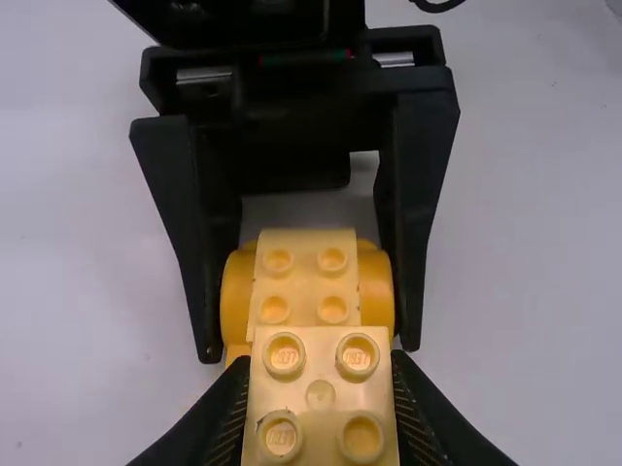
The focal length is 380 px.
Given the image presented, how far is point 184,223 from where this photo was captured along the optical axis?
0.12 meters

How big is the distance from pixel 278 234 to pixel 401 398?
6.4 centimetres

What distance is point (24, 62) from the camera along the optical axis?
26.0 centimetres

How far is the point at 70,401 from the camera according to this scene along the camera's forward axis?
0.13 meters

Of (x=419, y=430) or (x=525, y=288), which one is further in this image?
(x=525, y=288)

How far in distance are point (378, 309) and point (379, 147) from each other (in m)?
0.07

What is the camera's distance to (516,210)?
179 mm

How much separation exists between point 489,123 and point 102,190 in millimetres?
212

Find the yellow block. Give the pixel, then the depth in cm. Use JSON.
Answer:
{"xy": [321, 427], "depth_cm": 8.5}

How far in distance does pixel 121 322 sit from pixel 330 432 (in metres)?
0.10

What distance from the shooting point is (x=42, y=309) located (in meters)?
0.15

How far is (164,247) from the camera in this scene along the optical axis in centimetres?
16.9

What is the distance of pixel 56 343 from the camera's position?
144 mm

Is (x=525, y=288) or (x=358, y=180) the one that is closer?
(x=525, y=288)

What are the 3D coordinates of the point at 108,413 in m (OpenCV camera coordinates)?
(-0.073, 0.061, 0.129)

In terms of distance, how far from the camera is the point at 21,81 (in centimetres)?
24.7

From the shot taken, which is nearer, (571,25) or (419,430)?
(419,430)

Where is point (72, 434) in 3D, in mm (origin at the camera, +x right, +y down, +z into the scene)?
(-83, 66, 126)
